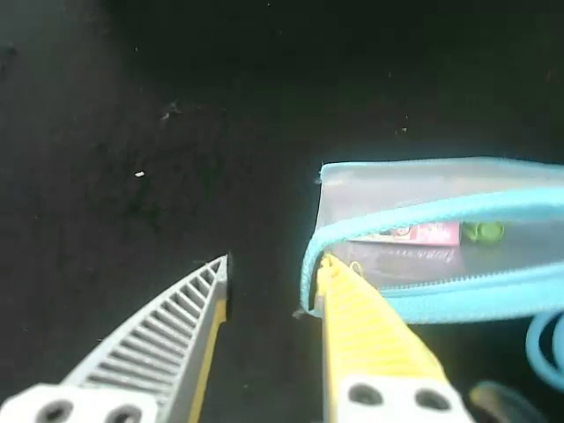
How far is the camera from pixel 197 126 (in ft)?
1.22

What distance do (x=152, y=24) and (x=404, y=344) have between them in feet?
1.42

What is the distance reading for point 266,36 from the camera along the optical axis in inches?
15.93

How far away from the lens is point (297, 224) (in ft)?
1.08

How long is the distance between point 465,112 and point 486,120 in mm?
19

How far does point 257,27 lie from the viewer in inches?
16.15

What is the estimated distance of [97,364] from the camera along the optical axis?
3.33 inches

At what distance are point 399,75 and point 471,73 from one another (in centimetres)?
6.5

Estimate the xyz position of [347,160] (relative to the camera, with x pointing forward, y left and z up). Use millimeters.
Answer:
(347, -66, 39)

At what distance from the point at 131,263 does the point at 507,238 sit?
0.884 ft

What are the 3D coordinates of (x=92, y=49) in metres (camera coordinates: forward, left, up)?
(0.418, 0.187, 0.162)

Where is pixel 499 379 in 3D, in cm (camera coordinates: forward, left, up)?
(26.5, -15.0, -11.4)

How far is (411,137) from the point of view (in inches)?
13.80

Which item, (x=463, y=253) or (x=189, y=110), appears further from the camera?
(x=189, y=110)

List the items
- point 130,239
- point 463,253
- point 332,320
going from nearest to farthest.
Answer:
point 332,320 → point 463,253 → point 130,239

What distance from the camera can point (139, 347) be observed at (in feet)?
0.30

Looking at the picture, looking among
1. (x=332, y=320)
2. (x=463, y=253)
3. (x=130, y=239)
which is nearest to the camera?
(x=332, y=320)

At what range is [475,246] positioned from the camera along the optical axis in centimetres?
16.8

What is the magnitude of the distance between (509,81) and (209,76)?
27.8 cm

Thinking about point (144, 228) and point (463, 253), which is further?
point (144, 228)

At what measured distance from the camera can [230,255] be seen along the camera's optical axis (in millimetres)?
325

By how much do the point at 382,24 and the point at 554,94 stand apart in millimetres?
168

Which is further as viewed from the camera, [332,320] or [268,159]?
[268,159]
